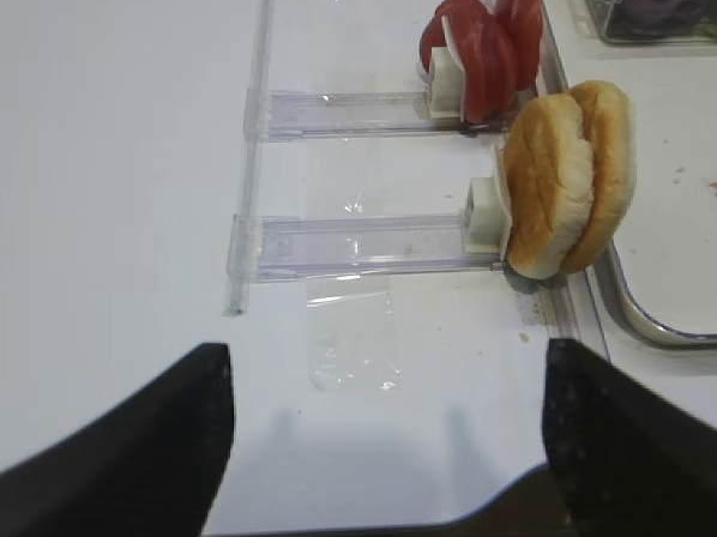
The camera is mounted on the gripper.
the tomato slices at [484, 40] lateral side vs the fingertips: right
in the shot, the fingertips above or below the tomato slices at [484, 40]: below
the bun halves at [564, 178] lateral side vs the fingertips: right
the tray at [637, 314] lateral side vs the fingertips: right
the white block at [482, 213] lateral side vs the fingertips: right
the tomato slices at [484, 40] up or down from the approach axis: up
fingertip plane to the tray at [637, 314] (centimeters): 15.3
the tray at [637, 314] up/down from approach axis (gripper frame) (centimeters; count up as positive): -6.7
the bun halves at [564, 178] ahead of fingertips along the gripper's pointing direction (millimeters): 139
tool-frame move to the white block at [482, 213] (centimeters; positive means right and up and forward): [5.0, -2.2, 17.7]
